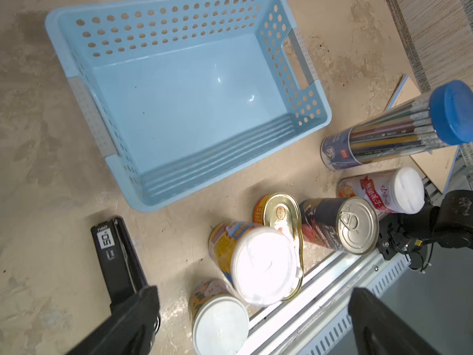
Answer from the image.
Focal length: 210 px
Between the tall white-lidded jar and the light blue basket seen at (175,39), the end effector is closest to the tall white-lidded jar.
The gripper's remaining advance to be level with the black stapler is 11.0 centimeters.
Centering the tool tip on the black stapler calls for a sideways translation of 15.8 centimeters to the left.
